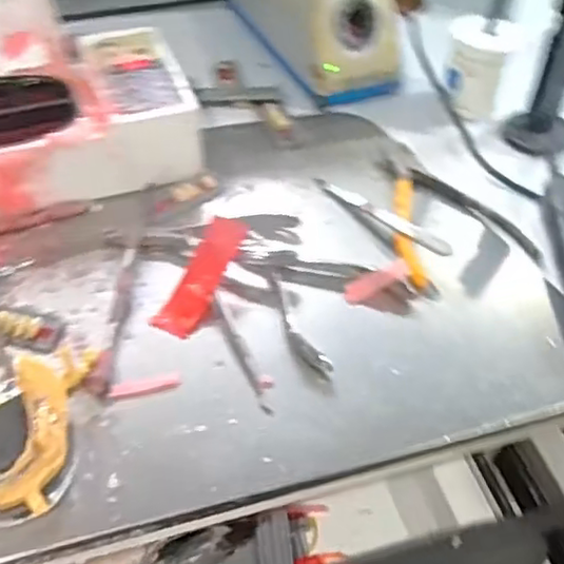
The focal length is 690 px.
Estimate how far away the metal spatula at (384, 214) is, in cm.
49.1
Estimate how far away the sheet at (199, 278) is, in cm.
42.7
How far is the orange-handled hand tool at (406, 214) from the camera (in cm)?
48.8
